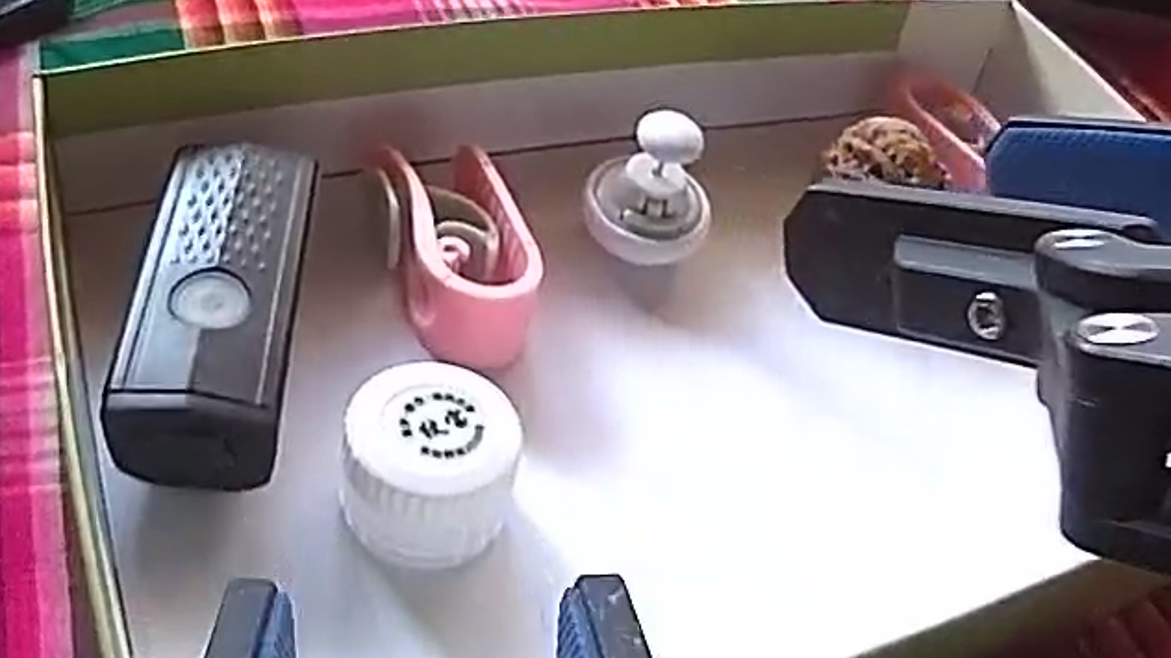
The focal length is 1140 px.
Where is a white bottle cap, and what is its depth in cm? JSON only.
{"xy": [427, 438], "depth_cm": 17.0}
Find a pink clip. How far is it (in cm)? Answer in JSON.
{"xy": [469, 271], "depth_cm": 20.8}
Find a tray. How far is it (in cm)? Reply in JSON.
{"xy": [829, 514], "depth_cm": 18.9}
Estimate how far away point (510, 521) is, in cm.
18.3
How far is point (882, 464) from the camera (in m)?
0.198
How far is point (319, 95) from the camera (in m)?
0.224
